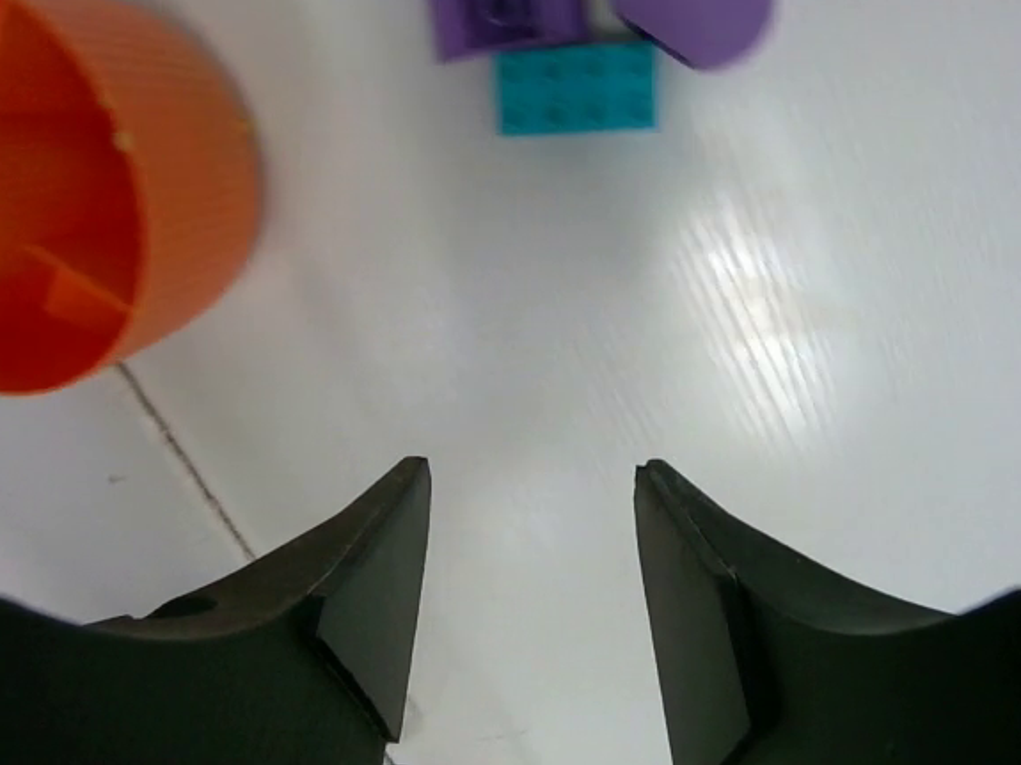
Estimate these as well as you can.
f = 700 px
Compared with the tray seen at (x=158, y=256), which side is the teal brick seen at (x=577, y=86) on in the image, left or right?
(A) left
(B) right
(B)

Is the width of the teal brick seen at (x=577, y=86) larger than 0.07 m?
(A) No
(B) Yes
(A)

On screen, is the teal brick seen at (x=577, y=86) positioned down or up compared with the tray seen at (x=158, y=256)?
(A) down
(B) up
(B)

